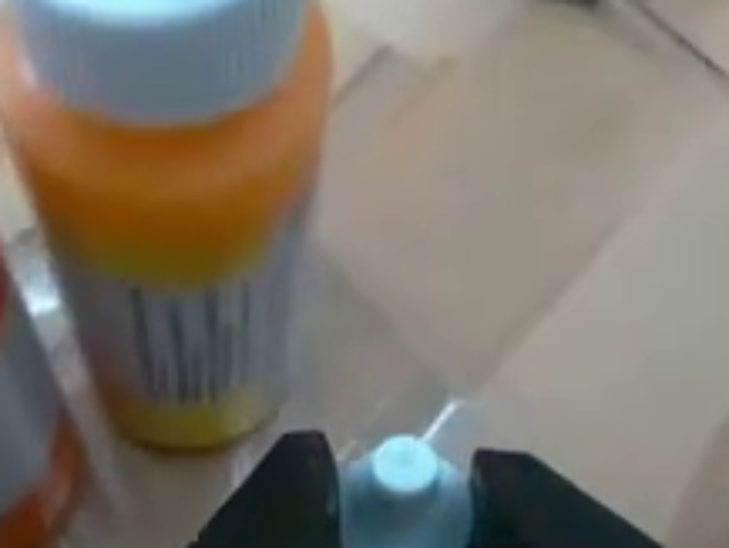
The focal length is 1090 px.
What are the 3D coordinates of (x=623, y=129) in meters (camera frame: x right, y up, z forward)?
(0.048, 0.027, 0.209)

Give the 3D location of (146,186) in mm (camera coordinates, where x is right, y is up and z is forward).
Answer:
(-21, 8, 105)

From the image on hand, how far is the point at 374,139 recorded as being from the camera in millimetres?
203

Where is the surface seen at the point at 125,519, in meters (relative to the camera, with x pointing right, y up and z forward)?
(-0.037, -0.038, 0.165)

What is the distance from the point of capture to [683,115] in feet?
0.69

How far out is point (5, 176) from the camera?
0.19m

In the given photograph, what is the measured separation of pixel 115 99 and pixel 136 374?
56 mm

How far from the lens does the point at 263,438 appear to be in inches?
6.83

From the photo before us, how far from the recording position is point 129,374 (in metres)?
0.15

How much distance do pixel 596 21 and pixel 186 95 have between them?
14.2cm

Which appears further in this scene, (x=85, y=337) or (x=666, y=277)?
(x=666, y=277)

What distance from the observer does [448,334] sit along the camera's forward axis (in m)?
0.19

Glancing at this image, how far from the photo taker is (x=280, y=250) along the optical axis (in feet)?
0.42

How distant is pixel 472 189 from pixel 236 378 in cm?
6.9

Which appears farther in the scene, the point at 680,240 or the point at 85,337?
the point at 680,240

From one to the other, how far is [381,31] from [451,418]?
0.263ft

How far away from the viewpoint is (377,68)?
0.690ft

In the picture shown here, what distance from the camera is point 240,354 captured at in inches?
5.60

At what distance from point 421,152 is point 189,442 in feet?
0.23
